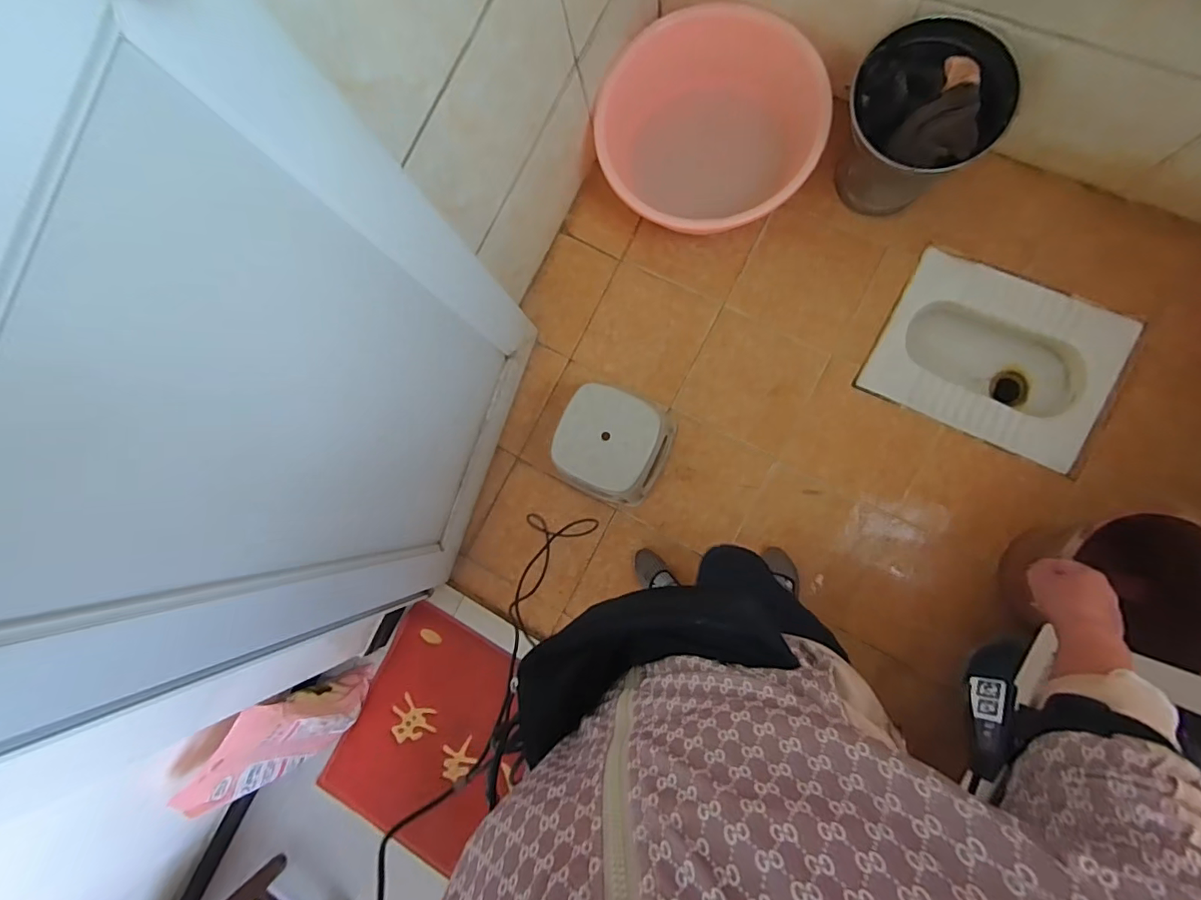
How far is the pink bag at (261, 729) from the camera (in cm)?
114.9
